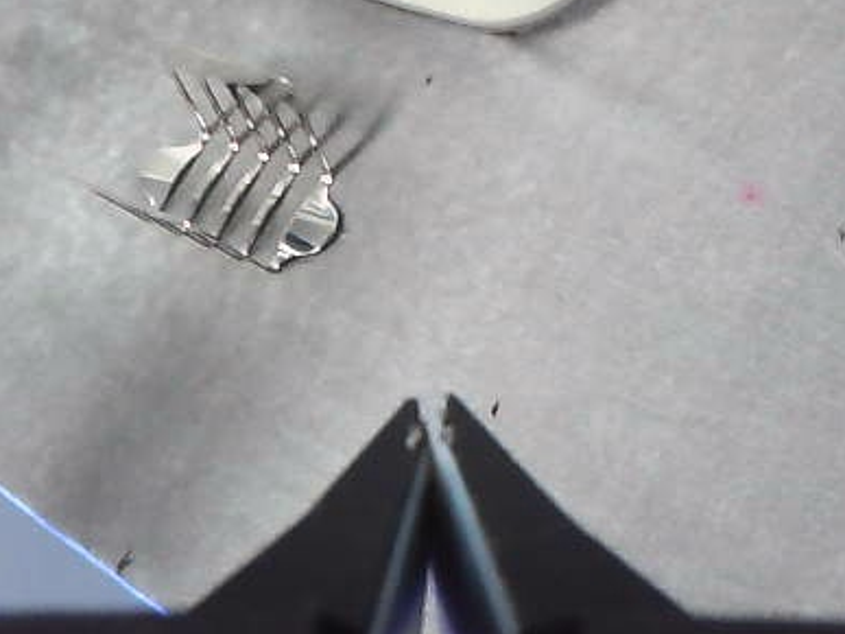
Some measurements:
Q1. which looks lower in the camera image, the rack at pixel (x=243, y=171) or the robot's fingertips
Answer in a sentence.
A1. The robot's fingertips are lower in the camera image.

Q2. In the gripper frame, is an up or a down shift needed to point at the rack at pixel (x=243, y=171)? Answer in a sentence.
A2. For pointing at the rack at pixel (x=243, y=171), the required vertical shift in gripper coordinates is down.

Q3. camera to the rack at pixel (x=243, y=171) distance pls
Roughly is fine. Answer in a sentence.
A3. From the lens, the rack is about 47 cm away.

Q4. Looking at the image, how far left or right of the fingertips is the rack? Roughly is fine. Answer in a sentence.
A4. In the left-right direction, the rack is displaced from the claw by 9 cm left.

